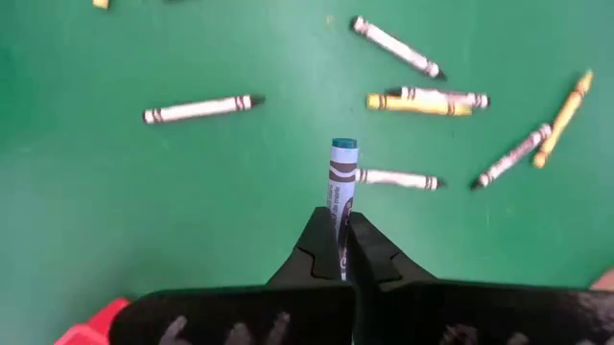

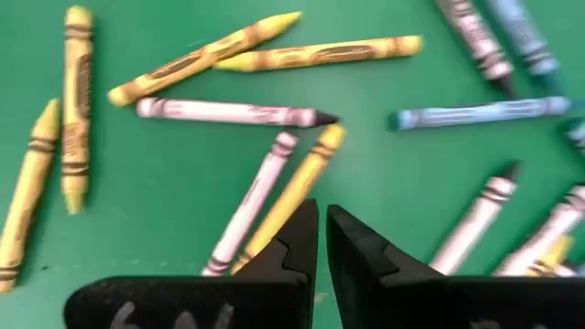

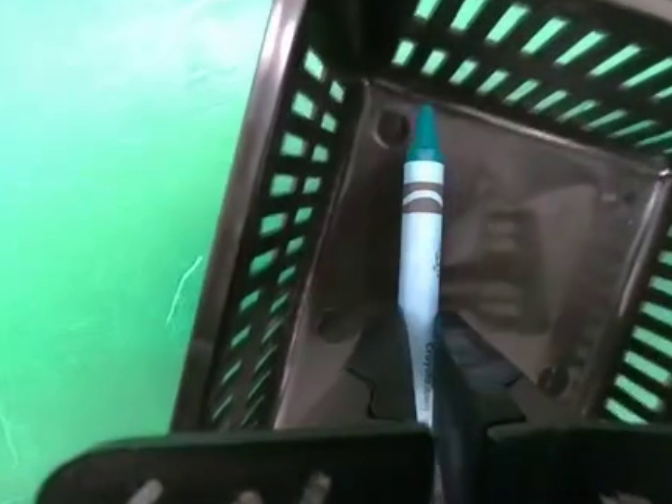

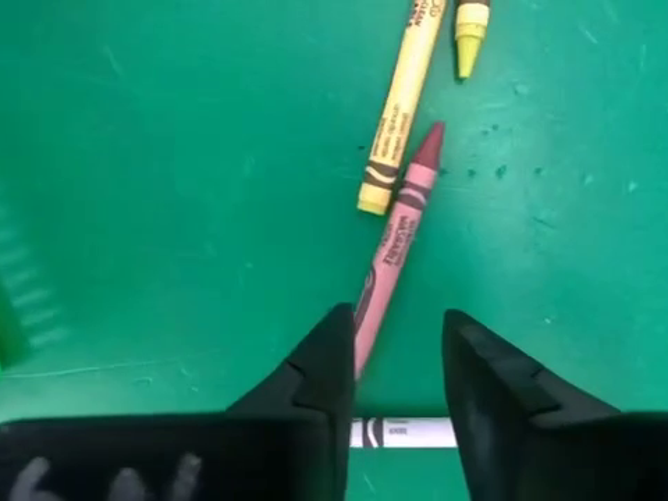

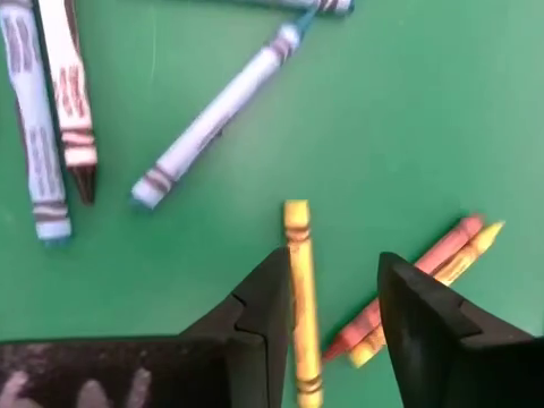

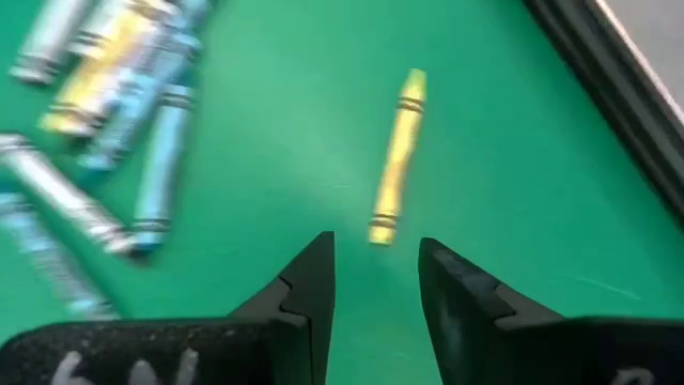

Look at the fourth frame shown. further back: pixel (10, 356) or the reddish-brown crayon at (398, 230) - Pixel (10, 356)
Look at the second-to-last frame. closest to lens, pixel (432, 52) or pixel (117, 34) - Pixel (117, 34)
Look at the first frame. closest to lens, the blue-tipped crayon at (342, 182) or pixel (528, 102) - The blue-tipped crayon at (342, 182)
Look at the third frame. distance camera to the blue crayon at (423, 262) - 10.4 centimeters
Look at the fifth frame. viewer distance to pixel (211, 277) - 12.3 centimeters
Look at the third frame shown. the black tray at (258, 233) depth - 8.2 centimeters
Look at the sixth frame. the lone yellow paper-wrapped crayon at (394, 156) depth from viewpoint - 16.0 centimeters
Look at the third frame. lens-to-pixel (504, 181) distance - 12.5 centimeters
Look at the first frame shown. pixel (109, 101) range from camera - 22.6 centimeters
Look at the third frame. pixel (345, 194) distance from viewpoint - 12.6 centimeters
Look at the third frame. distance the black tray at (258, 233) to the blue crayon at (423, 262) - 3.8 centimeters
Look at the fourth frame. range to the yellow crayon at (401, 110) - 12.2 centimeters
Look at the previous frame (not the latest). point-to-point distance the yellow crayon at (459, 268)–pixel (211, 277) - 9.5 centimeters
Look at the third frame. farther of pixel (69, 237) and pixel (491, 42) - Pixel (69, 237)
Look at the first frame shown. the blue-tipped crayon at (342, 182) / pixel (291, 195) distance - 15.7 centimeters
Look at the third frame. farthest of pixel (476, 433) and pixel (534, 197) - Pixel (534, 197)
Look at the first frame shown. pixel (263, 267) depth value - 25.9 centimeters
